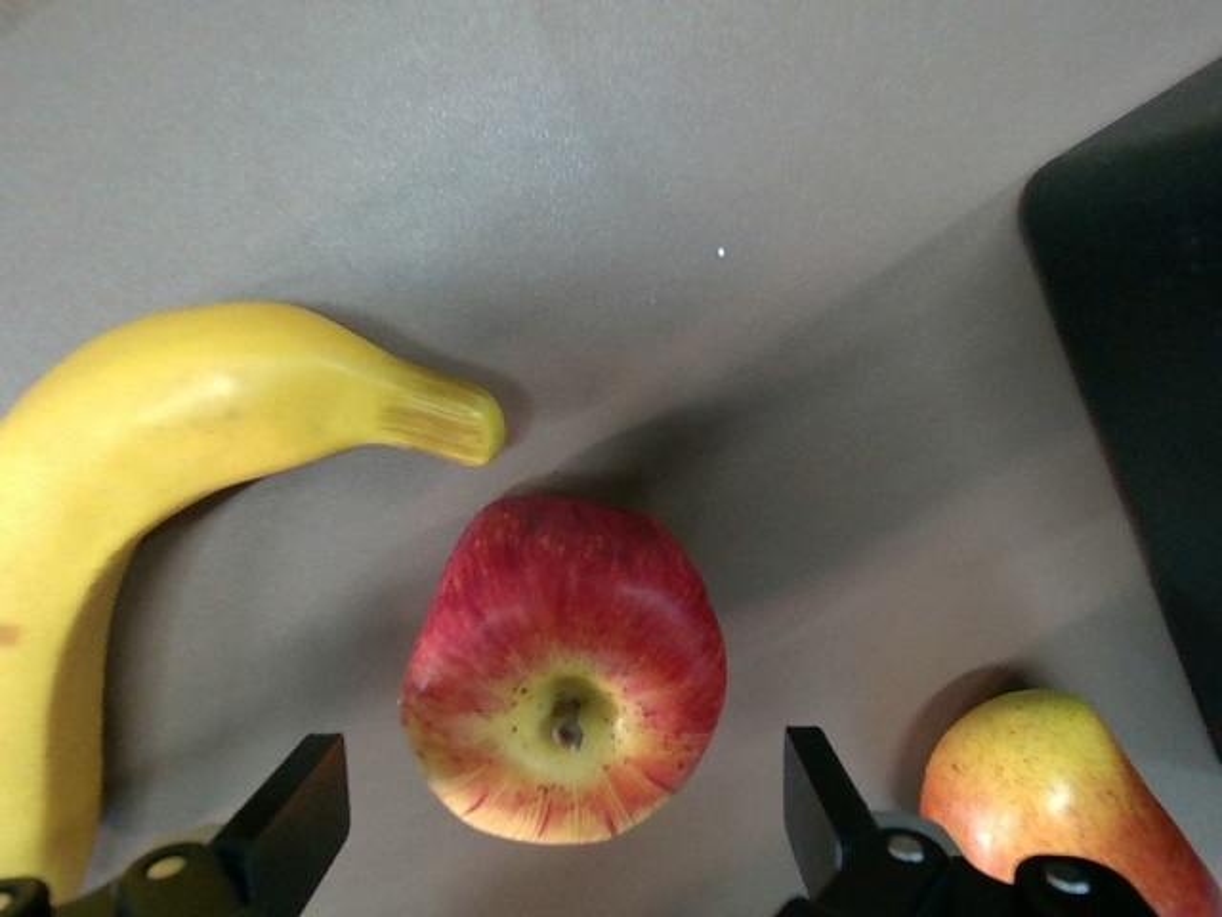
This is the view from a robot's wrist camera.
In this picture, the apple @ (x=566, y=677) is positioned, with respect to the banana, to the right.
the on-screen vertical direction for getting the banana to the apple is down
